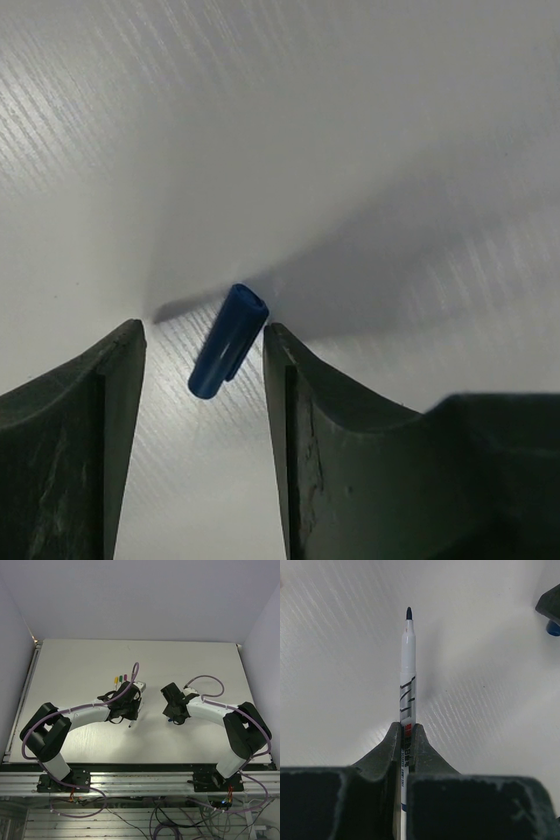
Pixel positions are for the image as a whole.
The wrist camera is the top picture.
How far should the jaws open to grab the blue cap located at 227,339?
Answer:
The estimated width of the blue cap located at 227,339 is 14 millimetres.
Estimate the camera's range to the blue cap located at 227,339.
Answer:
The range from the camera to the blue cap located at 227,339 is 144 millimetres.
